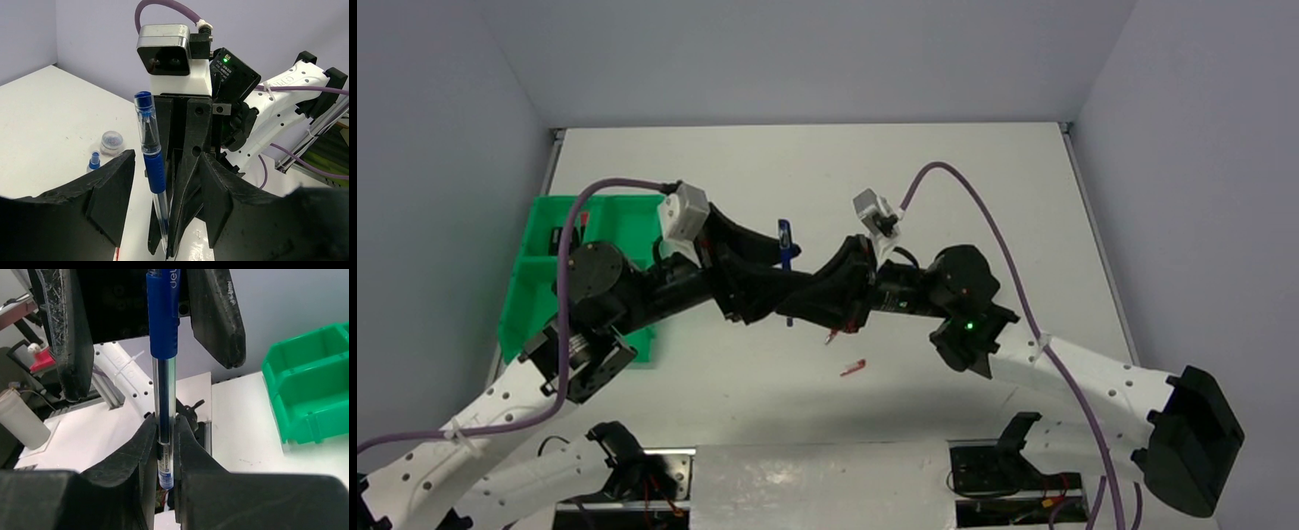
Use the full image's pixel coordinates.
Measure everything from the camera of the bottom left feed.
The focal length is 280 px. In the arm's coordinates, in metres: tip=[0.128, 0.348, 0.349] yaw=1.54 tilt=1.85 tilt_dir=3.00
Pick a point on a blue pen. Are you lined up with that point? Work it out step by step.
Blue pen: pixel (163, 310)
Where the gripper would land if lowered straight down: (166, 422)
Gap right in the picture: about 0.027 m
Gap up in the picture: about -0.023 m, after correcting for the viewing angle (in raw pixels, the point is above the landing spot)
Picture right, in the arm's axes = (cos(yaw), sin(yaw)) = (cos(1.54), sin(1.54)) = (0.031, 1.000)
Picture up, in the arm's axes = (-sin(yaw), cos(yaw)) = (-1.000, 0.031)
Move = gap right * picture right + gap up * picture up = 0.027 * (0.031, 1.000) + (-0.023) * (-1.000, 0.031) = (0.024, 0.026) m
New position = tip + move = (0.128, 0.348) + (0.024, 0.026) = (0.152, 0.374) m
Length of the move = sqrt(0.024^2 + 0.026^2) = 0.035 m
Lined up (within 0.02 m)? 0.035 >= 0.02, so no
